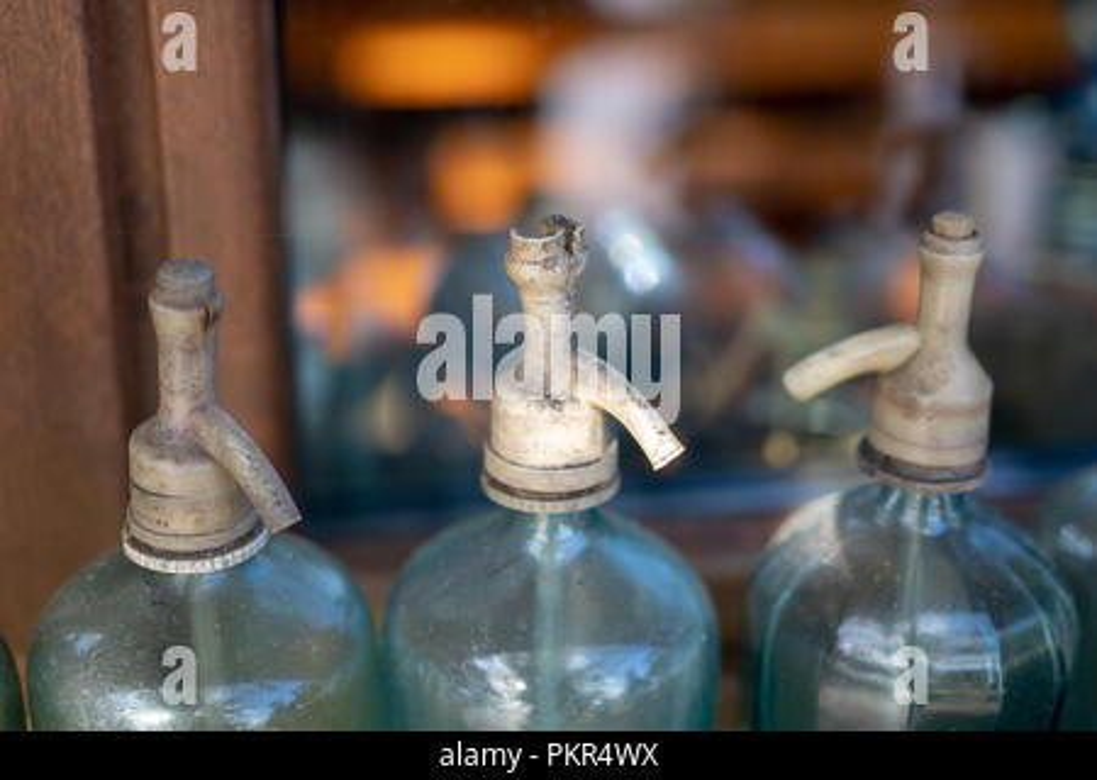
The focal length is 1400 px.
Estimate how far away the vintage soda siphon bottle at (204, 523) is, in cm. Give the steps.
Endpoints: (192, 257), (192, 730)
Physical size ≈ 17.6 cm
Apparent size = 730 − 257 = 473 px
Depth = focal length × physical size ÷ apparent size = 1400 × 17.6 ÷ 473 = 52.1 cm
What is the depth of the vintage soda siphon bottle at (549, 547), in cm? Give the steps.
Endpoints: (549, 216), (549, 731)
Physical size ≈ 20.5 cm
Apparent size = 731 − 216 = 515 px
Depth = focal length × physical size ÷ apparent size = 1400 × 20.5 ÷ 515 = 55.7 cm
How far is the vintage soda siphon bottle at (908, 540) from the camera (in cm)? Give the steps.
Endpoints: (947, 211), (944, 730)
Physical size ≈ 21.3 cm
Apparent size = √((947 − 944)² + (730 − 211)²) = 519 px
Depth = focal length × physical size ÷ apparent size = 1400 × 21.3 ÷ 519 = 57.5 cm
